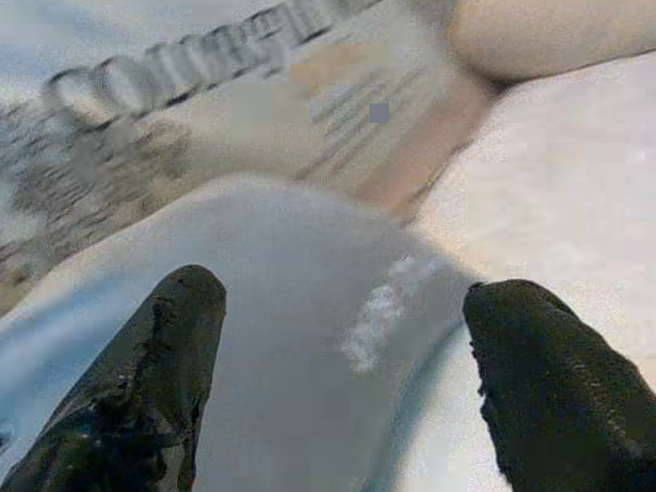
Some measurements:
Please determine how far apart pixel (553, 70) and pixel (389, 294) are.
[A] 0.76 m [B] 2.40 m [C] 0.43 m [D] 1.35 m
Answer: A
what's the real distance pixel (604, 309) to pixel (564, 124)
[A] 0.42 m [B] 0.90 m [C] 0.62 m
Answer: A
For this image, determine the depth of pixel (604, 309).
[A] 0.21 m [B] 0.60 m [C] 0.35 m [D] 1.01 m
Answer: C
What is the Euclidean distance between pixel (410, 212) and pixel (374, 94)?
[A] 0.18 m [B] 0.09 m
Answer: A
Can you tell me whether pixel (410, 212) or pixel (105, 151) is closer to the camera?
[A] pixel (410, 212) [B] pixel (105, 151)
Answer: B
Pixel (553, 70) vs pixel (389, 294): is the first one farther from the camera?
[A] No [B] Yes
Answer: B
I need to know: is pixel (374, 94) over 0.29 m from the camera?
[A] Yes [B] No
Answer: A
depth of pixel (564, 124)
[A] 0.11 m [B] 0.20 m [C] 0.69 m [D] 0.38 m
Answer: C
